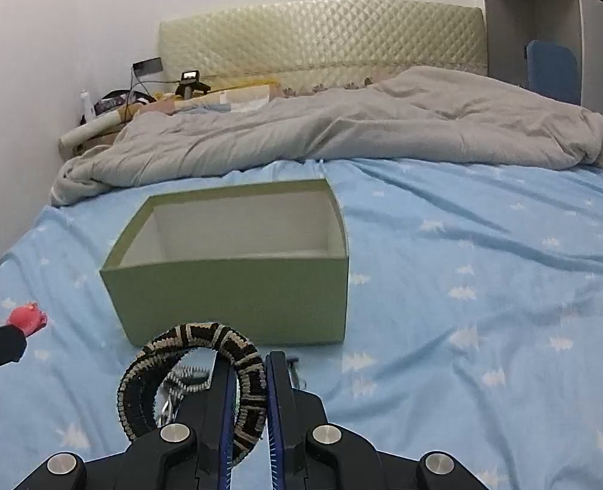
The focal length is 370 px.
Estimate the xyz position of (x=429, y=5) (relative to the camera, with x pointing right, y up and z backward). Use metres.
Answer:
(0.713, 1.238, -1.522)

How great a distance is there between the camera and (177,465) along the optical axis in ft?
0.218

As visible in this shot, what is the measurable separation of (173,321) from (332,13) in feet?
5.745

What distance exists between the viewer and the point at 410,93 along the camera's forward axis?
3.958 feet

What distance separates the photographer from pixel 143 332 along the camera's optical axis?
354 millimetres

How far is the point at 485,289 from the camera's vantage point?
1.372 feet

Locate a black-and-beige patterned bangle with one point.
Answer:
[189,377]

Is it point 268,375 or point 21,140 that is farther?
point 21,140

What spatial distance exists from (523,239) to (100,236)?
724 mm

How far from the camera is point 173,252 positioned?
0.502 meters

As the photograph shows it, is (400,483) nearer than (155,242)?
Yes

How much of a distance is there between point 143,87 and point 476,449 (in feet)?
6.679

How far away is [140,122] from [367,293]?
3.655 ft

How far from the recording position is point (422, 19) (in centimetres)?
155.7

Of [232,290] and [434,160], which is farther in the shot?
[434,160]

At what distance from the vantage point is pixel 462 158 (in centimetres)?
78.7

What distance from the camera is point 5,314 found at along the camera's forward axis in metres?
0.418

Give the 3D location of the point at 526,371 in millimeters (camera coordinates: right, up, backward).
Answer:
(234, -120, -305)
